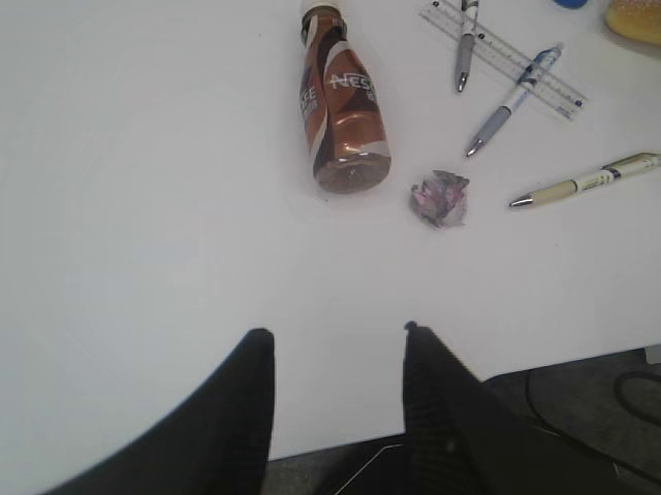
the surface at (518, 32) depth	46.0 centimeters
real distance the surface at (518, 32) to the surface at (24, 441)	49.5 centimeters
camera-to-surface at (209, 119) distance	40.5 centimeters
the surface at (68, 202) distance to camera	37.2 centimeters
the surface at (23, 25) range from camera	42.2 centimeters
the surface at (24, 441) depth (from camera)	31.9 centimeters
